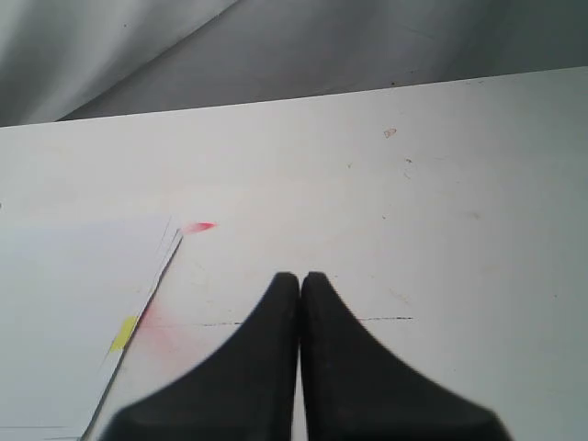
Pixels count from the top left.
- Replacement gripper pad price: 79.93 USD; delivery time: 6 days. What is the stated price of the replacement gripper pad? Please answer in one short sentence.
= The stated price is 79.93 USD.
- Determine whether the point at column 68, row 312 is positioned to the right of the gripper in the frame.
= Nope
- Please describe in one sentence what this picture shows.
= The picture shows a pale, marked surface with a flat white panel at the left, a grey background beyond it, and a dark, tapered shape in the foreground at the bottom centre.
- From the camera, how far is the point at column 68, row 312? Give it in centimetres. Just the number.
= 36.8
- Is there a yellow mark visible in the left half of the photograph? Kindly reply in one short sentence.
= Yes, a yellow mark is visible in the left half.
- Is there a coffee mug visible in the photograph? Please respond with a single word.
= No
